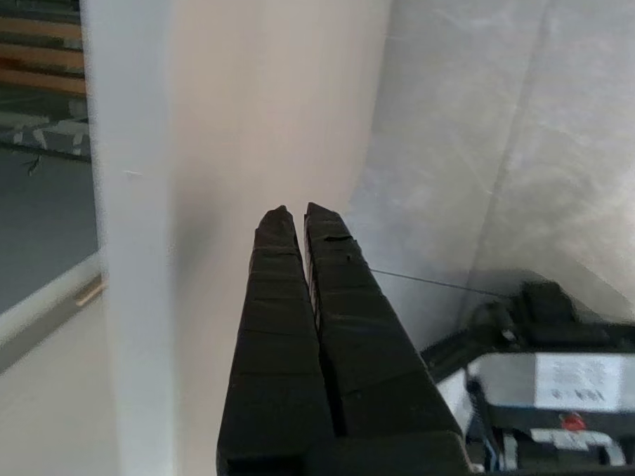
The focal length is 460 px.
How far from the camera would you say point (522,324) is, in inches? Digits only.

29.3

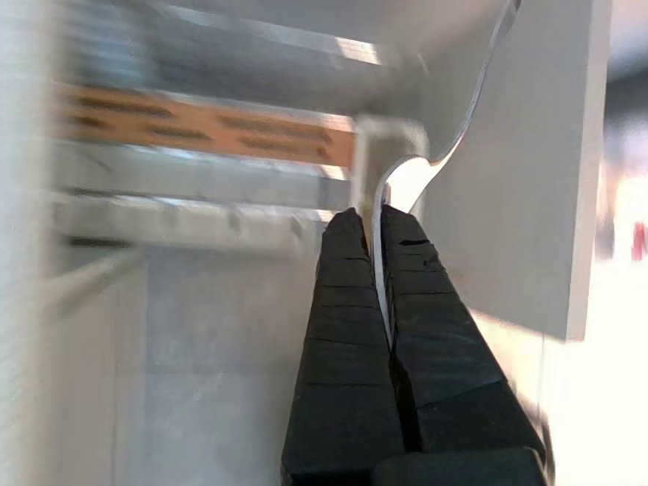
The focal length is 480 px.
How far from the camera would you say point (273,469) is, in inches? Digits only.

42.9

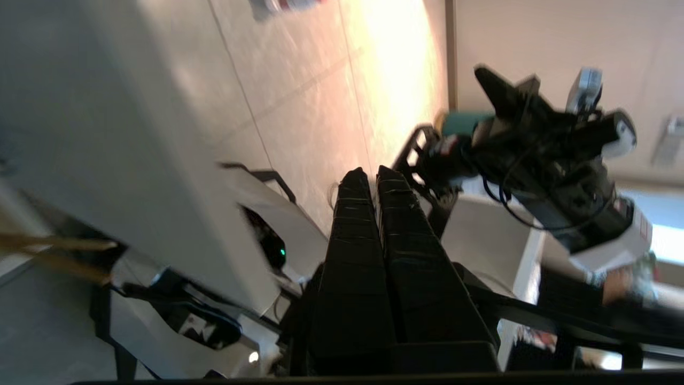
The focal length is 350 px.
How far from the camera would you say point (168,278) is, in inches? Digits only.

29.5

